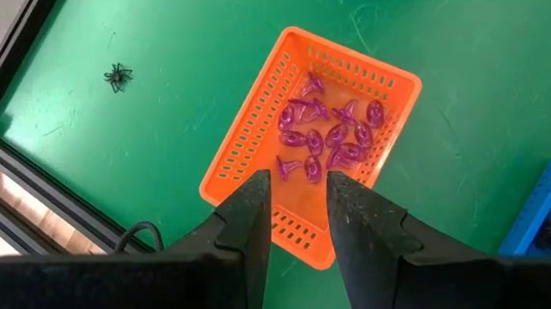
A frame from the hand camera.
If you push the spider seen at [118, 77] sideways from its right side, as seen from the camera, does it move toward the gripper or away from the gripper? Away from the gripper
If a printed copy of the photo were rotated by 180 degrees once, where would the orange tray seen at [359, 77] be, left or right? Left
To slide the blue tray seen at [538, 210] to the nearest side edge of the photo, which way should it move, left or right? Right
